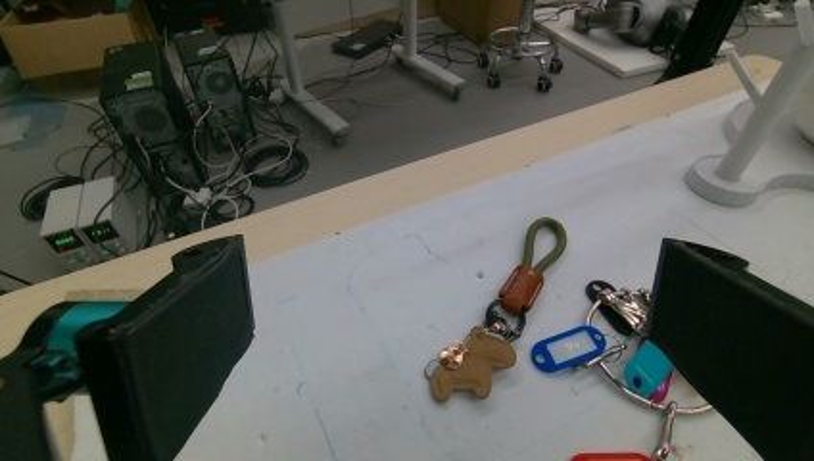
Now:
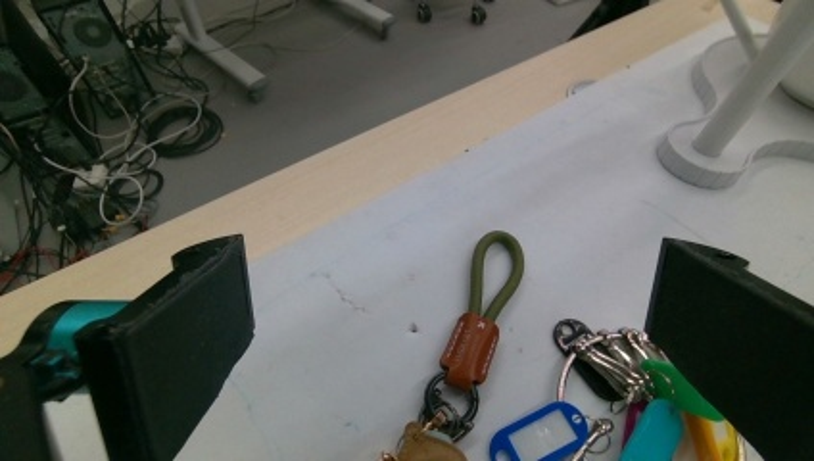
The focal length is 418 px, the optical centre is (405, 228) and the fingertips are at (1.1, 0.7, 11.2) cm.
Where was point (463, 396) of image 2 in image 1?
[514, 318]
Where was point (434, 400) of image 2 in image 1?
[493, 316]
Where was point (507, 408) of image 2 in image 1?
[547, 330]
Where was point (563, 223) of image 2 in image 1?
[600, 219]
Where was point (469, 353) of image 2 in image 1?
[520, 288]
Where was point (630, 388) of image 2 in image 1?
[642, 325]
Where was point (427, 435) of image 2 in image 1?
[486, 334]
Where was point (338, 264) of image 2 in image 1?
[426, 230]
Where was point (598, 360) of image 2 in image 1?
[619, 305]
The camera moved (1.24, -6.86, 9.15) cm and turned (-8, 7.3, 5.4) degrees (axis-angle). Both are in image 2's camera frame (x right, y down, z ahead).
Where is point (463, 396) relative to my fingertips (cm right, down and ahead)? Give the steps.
In image 1: (514, 318)
Lens distortion: small
With the camera's turn undone = (514, 318) rotated by (8, -7.3, -5.4) degrees = (462, 249)
Parallax in y = 249 - 396 = -147 px
Pixels from centre = 249 - 228 = 21 px
Depth = (focal length * move down - pixels from centre * move ahead) / parallax = (418 * (-6.86) - 21 * 9.15) / (-147) = (-2867.48 - 192.15) / (-147) = -3059.63 / (-147) = 20.8 cm
Right of the camera = (x - centre x) * depth / focal length = (463 - 405) * 20.8 / 418 = 2.9 cm
Down from the camera = (y - centre y) * depth / focal length = (396 - 228) * 20.8 / 418 = 8.4 cm
From the fingertips = (right, down, depth) - fingertips = (2.9, 8.4, 20.8) - (1.1, 0.7, 11.2) = (1.8, 7.7, 9.6) cm
Between the fingers? no
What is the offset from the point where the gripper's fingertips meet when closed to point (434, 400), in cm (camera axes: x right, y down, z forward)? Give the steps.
In image 1: (493, 316)
Lens distortion: small
With the camera's turn undone = (493, 316) rotated by (8, -7.3, -5.4) degrees = (442, 249)
Parallax in y = 249 - 400 = -151 px
Pixels from centre = 249 - 228 = 21 px
Depth = (focal length * move down - pixels from centre * move ahead) / parallax = (418 * (-6.86) - 21 * 9.15) / (-151) = (-2867.48 - 192.15) / (-151) = -3059.63 / (-151) = 20.3 cm
Right of the camera = (x - centre x) * depth / focal length = (434 - 405) * 20.3 / 418 = 1.4 cm
Down from the camera = (y - centre y) * depth / focal length = (400 - 228) * 20.3 / 418 = 8.4 cm
From the fingertips = (right, down, depth) - fingertips = (1.4, 8.4, 20.3) - (1.1, 0.7, 11.2) = (0.3, 7.7, 9.1) cm
Between the fingers? no
